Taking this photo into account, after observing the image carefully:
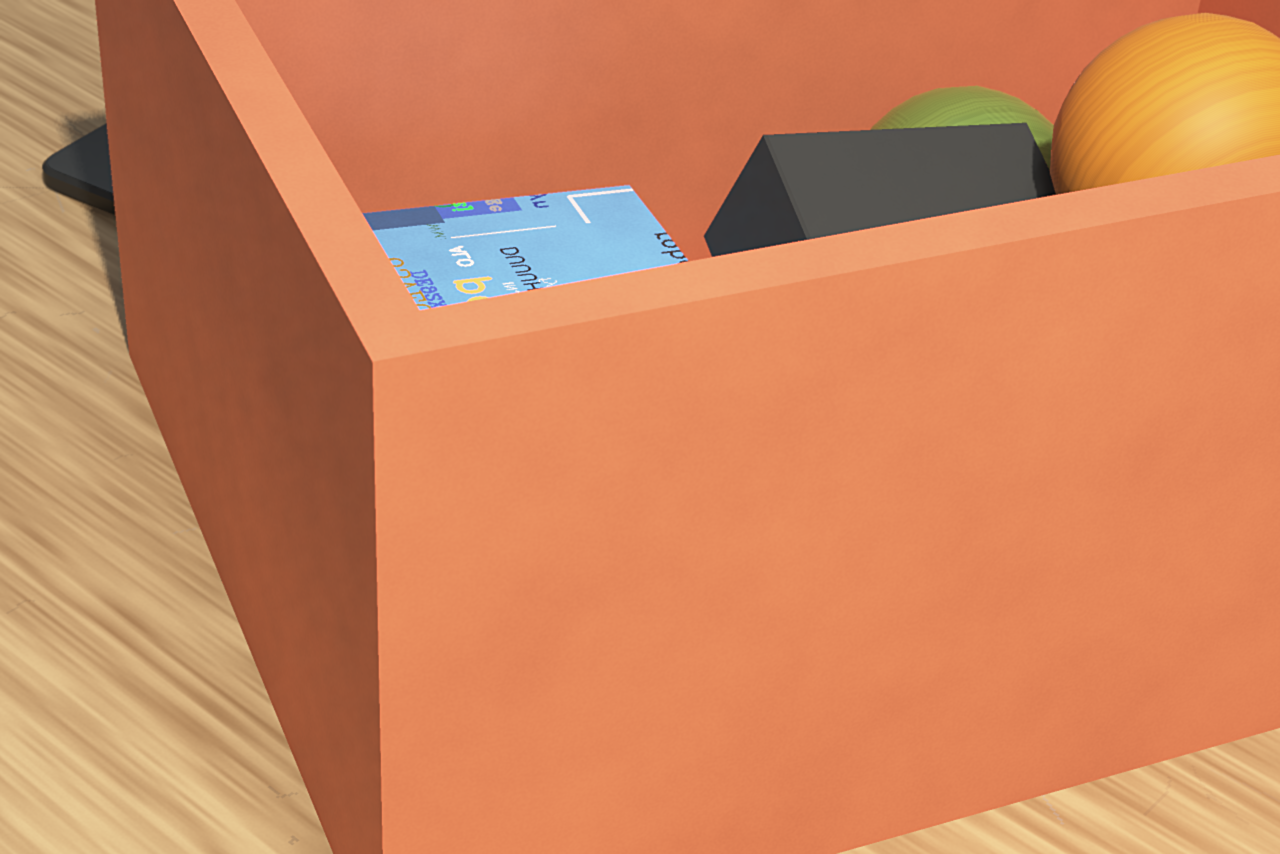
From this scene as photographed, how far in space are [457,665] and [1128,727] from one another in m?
0.192

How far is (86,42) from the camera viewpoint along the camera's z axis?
0.867 metres

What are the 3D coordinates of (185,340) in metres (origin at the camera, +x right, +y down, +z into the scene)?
(-0.119, -0.023, 0.601)

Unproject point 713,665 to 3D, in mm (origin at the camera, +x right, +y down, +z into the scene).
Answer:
(16, 52, 496)

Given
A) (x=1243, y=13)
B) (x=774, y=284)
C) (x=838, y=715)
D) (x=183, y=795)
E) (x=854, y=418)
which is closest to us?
(x=774, y=284)

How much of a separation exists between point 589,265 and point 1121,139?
15.2 centimetres

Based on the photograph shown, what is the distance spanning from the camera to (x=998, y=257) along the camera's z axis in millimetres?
460

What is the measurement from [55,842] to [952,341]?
0.245 meters

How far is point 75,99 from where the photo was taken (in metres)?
0.831

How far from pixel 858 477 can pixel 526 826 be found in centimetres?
10.7

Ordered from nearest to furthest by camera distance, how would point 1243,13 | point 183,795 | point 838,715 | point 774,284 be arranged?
point 774,284, point 838,715, point 183,795, point 1243,13

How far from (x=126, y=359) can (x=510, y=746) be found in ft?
0.878

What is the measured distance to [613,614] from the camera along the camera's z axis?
47.5 centimetres

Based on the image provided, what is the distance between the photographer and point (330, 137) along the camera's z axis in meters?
0.672

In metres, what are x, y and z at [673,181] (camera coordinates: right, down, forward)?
(0.011, -0.078, 0.731)

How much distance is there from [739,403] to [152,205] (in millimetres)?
221

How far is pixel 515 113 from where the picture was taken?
693 millimetres

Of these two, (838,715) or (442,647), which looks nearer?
(442,647)

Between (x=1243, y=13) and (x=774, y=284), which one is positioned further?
(x=1243, y=13)

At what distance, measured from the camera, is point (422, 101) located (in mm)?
677

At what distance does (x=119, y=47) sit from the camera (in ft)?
1.999

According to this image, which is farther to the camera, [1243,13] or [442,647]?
[1243,13]

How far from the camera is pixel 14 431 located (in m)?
0.670
